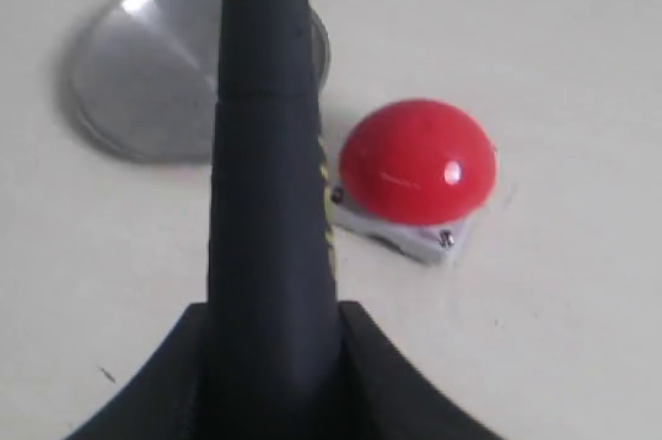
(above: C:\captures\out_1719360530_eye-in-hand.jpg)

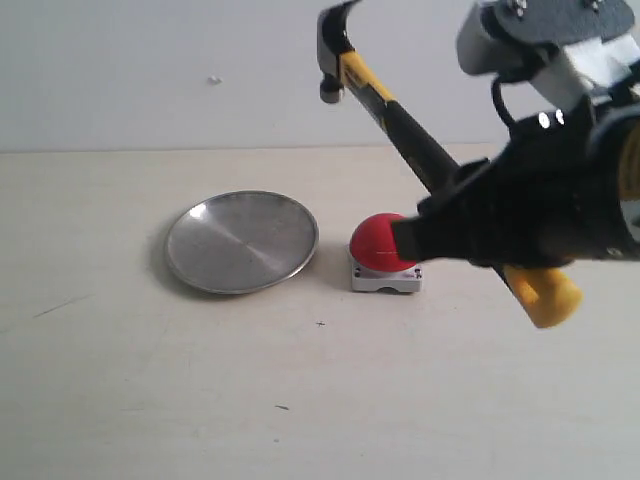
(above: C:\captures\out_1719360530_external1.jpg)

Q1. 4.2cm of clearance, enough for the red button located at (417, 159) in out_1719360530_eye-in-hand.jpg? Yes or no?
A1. no

